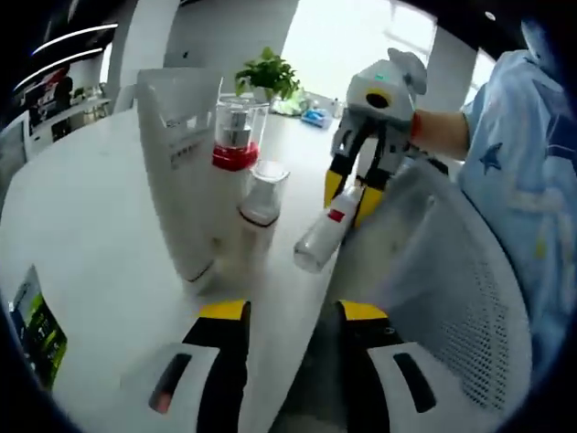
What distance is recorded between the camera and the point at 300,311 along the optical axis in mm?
183

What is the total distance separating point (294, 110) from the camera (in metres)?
1.002

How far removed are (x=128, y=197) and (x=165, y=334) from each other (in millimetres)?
228

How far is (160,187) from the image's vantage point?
8.3 cm

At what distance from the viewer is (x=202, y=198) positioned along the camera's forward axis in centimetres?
11.8

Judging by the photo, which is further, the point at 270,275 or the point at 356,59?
the point at 356,59

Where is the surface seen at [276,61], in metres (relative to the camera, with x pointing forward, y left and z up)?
(0.832, 0.070, 0.867)

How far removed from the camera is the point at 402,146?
17.6cm

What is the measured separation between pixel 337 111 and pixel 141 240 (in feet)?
5.484

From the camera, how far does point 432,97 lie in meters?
1.474

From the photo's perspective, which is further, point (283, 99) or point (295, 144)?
point (283, 99)

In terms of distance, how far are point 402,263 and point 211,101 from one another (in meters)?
0.241

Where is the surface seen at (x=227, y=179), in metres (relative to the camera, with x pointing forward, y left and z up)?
(0.136, 0.045, 0.027)

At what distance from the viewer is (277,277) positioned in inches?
8.22

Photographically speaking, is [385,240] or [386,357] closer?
[386,357]

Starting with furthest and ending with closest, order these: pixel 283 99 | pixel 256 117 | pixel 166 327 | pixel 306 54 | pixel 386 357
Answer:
pixel 306 54, pixel 283 99, pixel 256 117, pixel 166 327, pixel 386 357

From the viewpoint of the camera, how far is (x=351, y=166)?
0.213 metres

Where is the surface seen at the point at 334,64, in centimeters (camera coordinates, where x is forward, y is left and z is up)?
(173.3, -53.6, 180.4)

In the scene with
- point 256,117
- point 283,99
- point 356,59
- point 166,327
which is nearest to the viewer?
point 166,327

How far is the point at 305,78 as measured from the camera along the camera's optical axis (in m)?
1.958

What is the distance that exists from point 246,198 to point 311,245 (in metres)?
0.063

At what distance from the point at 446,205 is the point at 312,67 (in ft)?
8.108

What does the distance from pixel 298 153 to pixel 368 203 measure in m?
0.368
